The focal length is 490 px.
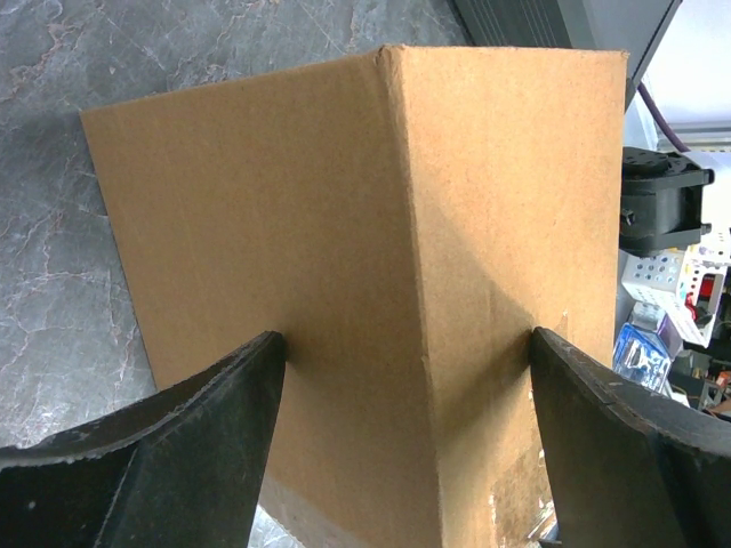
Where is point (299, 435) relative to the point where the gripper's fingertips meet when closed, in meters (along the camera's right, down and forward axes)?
(-0.032, 0.031, 0.008)

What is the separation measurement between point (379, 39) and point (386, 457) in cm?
28.9

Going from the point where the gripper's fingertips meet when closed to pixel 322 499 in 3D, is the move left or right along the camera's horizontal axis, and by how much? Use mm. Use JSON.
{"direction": "left", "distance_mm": 25}

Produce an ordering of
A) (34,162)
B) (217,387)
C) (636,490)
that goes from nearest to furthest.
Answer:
(636,490) → (217,387) → (34,162)

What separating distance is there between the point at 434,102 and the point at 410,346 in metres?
0.050

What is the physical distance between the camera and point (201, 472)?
3.64 inches

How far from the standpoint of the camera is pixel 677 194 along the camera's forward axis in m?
0.385

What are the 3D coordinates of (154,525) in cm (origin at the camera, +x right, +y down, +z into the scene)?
(-3.1, 3.8, 7.6)

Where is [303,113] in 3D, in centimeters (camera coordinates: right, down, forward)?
(-1.3, -3.4, 10.6)

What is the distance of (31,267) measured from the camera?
220mm

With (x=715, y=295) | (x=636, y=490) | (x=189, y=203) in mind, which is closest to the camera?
(x=636, y=490)

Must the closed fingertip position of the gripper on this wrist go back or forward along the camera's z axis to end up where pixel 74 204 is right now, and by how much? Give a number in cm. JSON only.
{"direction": "forward", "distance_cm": 7.9}

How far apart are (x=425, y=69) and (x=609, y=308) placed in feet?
0.406

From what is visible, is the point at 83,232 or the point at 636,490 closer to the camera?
the point at 636,490

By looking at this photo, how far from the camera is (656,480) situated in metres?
0.067

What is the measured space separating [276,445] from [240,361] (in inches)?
2.64

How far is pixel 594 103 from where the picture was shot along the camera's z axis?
139 millimetres

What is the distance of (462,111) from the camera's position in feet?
0.325

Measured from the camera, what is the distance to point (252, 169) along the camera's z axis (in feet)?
0.418

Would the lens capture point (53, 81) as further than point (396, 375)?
Yes

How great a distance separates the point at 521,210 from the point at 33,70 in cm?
20.5

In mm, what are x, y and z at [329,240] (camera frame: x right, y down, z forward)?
(-8, -8, 113)

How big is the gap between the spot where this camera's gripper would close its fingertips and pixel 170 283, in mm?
100

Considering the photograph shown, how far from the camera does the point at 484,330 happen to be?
0.387 ft

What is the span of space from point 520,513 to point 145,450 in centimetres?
12.3

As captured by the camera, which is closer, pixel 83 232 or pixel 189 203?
pixel 189 203

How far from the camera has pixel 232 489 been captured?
4.21 inches
